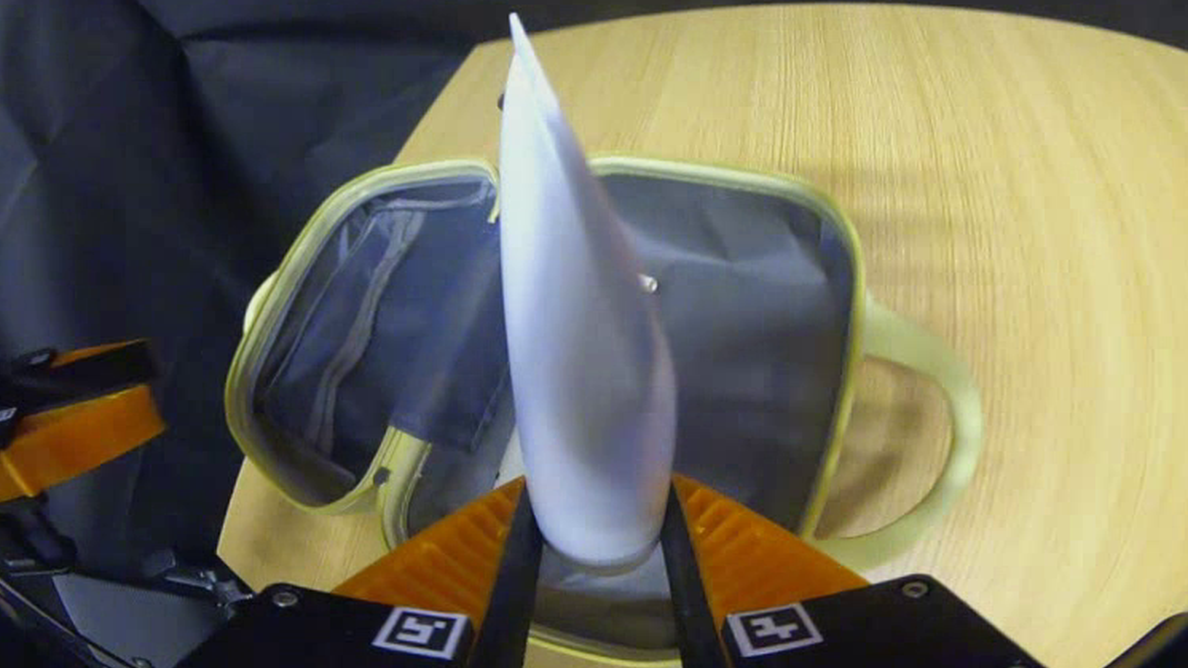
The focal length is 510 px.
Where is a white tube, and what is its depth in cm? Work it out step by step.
Position in the image: (589, 353)
Endpoints: (503, 299), (639, 282)
Apparent size = √((639 − 503)² + (299 − 282)²) = 137 px
Real size ≈ 3.0 cm
Depth = focal length × real size ÷ apparent size = 510 × 3.0 ÷ 137 = 11.2 cm
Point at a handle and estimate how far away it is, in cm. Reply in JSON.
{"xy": [900, 340], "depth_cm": 22.5}
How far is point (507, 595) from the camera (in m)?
0.083
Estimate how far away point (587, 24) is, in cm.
52.5
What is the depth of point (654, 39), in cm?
47.8
